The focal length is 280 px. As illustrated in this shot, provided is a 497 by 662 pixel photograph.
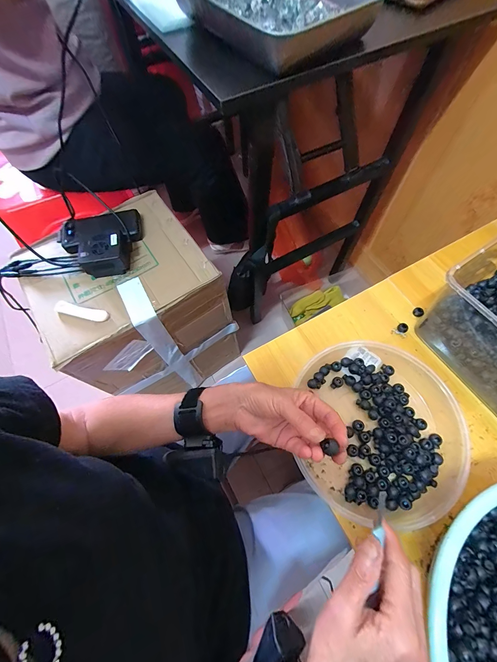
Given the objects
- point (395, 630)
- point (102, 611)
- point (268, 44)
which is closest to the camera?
point (395, 630)

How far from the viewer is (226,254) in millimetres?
1155

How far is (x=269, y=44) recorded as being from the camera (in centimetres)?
31.2

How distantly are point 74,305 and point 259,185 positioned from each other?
1.323 feet

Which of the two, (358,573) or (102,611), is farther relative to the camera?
(102,611)

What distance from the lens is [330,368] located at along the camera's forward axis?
42.7 centimetres

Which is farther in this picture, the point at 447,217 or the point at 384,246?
the point at 384,246

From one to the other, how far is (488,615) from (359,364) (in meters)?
0.282

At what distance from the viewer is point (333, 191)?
0.626m

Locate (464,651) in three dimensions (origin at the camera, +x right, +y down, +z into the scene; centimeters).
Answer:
(20.5, 30.5, 27.0)

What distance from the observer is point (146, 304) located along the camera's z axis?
0.519 meters

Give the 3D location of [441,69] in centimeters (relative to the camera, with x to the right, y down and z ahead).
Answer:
(34.6, -46.8, 48.8)

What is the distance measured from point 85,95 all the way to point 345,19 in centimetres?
50.6

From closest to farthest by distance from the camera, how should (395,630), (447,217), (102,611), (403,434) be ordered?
(395,630), (102,611), (403,434), (447,217)

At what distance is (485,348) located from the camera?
402 millimetres

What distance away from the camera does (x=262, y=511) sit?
462 millimetres

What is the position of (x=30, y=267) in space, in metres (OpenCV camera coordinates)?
(-0.407, -0.119, 0.528)

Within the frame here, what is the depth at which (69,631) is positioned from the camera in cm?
23.9

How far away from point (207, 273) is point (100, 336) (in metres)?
0.221

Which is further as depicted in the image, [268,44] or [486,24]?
[486,24]

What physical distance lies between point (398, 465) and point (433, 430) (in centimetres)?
7.8

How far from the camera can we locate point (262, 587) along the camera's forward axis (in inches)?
14.92

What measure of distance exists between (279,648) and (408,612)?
125 mm
